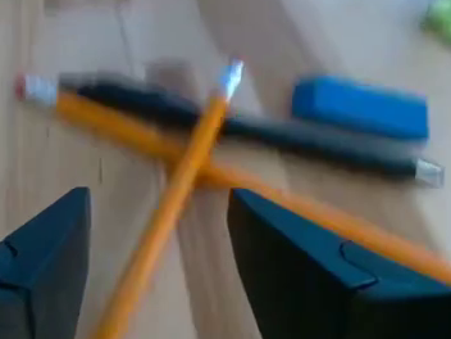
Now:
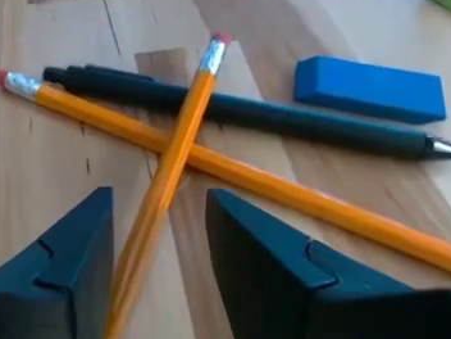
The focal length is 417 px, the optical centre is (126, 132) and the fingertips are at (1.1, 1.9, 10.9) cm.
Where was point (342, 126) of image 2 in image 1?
[337, 143]
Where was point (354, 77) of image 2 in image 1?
[349, 97]
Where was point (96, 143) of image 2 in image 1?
[109, 152]
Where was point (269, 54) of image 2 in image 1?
[270, 70]
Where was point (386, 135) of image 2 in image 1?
[375, 152]
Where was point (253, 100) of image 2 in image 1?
[256, 116]
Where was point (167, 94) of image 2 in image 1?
[179, 107]
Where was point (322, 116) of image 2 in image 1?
[319, 133]
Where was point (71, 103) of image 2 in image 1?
[85, 112]
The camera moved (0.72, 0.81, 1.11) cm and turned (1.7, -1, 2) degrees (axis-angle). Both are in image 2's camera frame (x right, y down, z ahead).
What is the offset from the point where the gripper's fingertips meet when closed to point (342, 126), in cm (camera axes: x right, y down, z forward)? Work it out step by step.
Same point in image 1: (337, 143)
Lens distortion: small
With the camera's turn undone = (337, 143) rotated by (-1.7, 1, -2) degrees = (347, 148)
Parallax in y = 148 - 126 = 22 px
Pixels from centre = 148 - 132 = 16 px
Depth = (focal length × move down - pixels from centre × move ahead) / parallax = (417 × 0.81 - 16 × 1.11) / 22 = (337.77 - 17.76) / 22 = 320.01 / 22 = 14.5 cm
Right of the camera = (x - centre x) × depth / focal length = (342 - 126) × 14.5 / 417 = 7.5 cm
Down from the camera = (y - centre y) × depth / focal length = (126 - 132) × 14.5 / 417 = -0.2 cm
From the fingertips = (right, down, depth) - fingertips = (7.5, -0.2, 14.5) - (1.1, 1.9, 10.9) = (6.4, -2.1, 3.6) cm
If I closed now, would that point be between the fingertips? no
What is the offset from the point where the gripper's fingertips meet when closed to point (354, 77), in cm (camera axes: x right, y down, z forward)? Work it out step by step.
Same point in image 1: (349, 97)
Lens distortion: small
With the camera's turn undone = (349, 97) rotated by (-1.7, 1, -2) degrees = (357, 101)
Parallax in y = 101 - 77 = 24 px
Pixels from centre = 101 - 132 = -31 px
Depth = (focal length × move down - pixels from centre × move ahead) / parallax = (417 × 0.81 - (-31) × 1.11) / 24 = (337.77 - (-34.41)) / 24 = 372.18 / 24 = 15.5 cm
Right of the camera = (x - centre x) × depth / focal length = (354 - 126) × 15.5 / 417 = 8.5 cm
Down from the camera = (y - centre y) × depth / focal length = (77 - 132) × 15.5 / 417 = -2.0 cm
From the fingertips = (right, down, depth) - fingertips = (8.5, -2.0, 15.5) - (1.1, 1.9, 10.9) = (7.4, -3.9, 4.6) cm
If I closed now, would that point be between the fingertips? no
